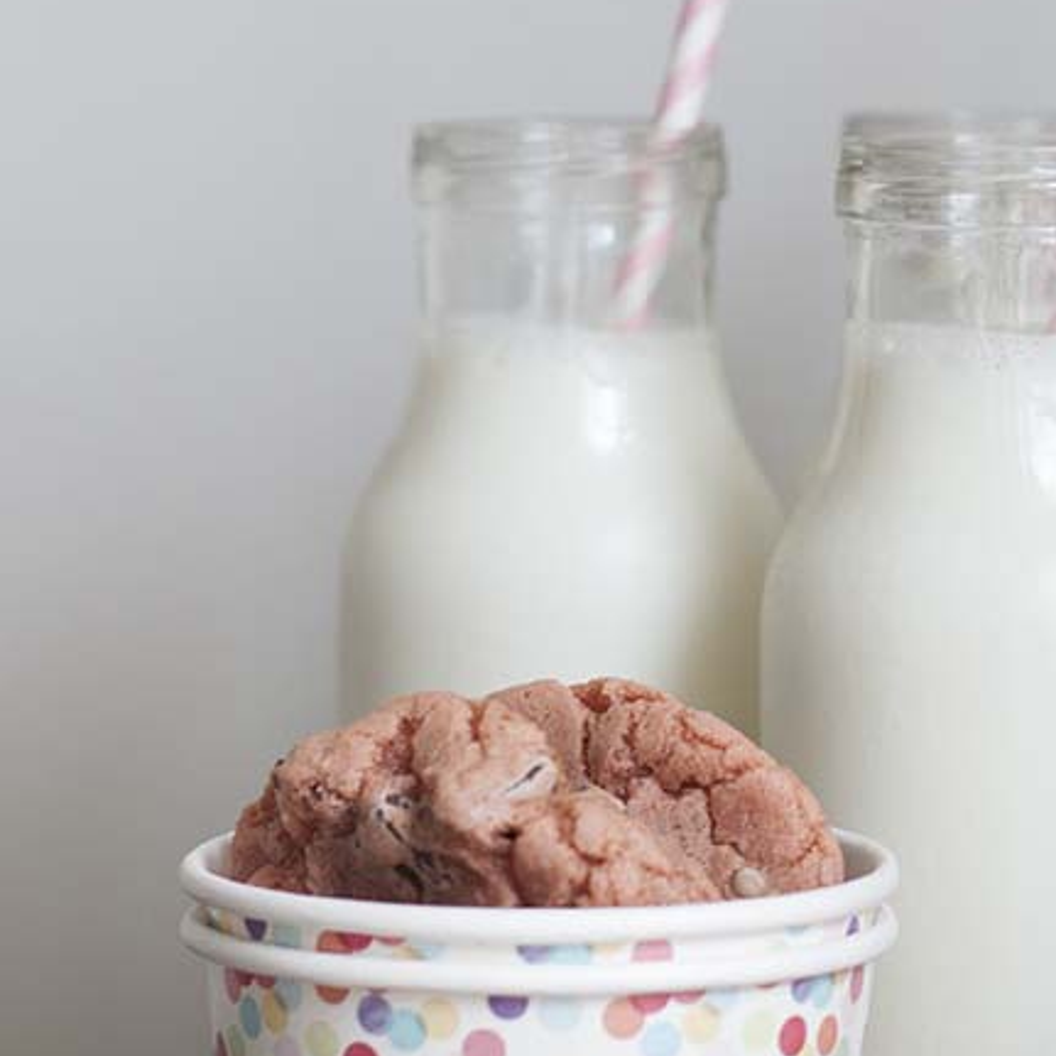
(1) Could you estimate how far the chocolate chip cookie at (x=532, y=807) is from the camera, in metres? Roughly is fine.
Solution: Roughly 0.56 m from the viewpoint.
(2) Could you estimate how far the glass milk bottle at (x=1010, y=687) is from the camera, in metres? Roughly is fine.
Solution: Roughly 0.62 m from the viewpoint.
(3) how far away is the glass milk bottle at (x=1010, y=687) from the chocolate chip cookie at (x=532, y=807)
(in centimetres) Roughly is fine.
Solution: About 9 cm, straight-line.
